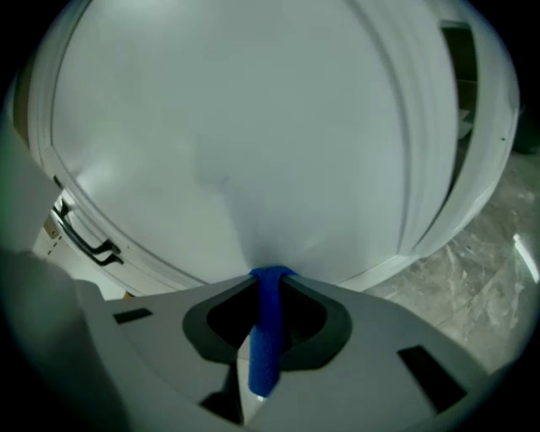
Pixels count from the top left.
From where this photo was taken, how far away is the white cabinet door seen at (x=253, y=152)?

It's 5.4 cm away.

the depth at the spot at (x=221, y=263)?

The camera is 10.5 cm from the spot at (x=221, y=263).

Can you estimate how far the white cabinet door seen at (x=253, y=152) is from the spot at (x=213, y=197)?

They're about 3.2 cm apart.

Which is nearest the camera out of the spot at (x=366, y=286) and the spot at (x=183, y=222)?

Going with the spot at (x=183, y=222).

